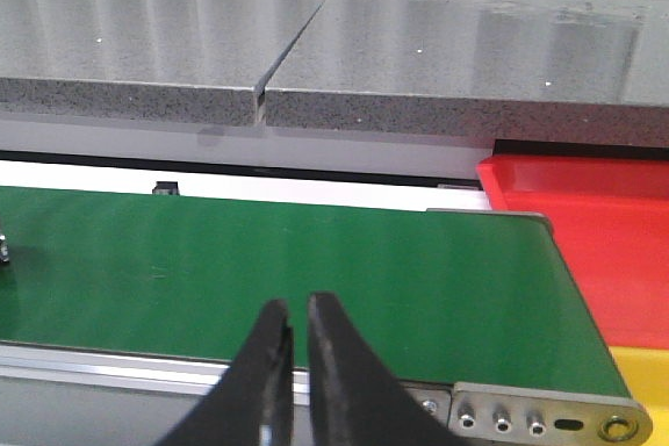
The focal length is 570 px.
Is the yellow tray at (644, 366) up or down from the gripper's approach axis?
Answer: down
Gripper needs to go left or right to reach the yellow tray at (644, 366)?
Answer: right
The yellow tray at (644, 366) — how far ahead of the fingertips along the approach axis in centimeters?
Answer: approximately 16.6 cm
